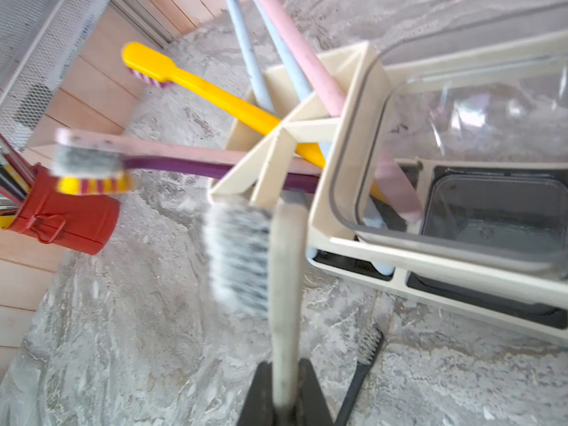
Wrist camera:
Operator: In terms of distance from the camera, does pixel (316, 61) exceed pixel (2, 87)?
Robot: No.
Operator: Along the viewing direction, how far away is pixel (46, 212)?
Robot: 16.8 inches.
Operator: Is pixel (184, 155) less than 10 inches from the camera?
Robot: Yes.
